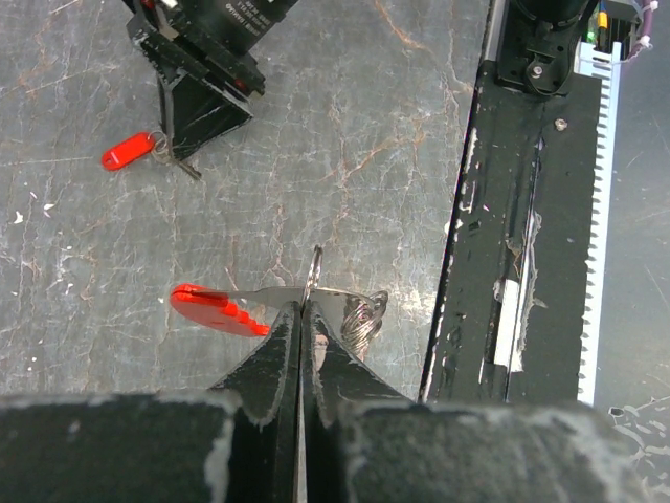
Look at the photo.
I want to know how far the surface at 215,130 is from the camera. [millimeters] 346 mm
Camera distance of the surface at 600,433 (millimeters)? 33 mm
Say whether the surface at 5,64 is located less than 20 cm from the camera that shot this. No
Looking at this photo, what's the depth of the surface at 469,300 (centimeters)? 37.1 cm
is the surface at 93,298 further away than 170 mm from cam Yes
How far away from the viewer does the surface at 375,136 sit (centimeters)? 40.6 cm
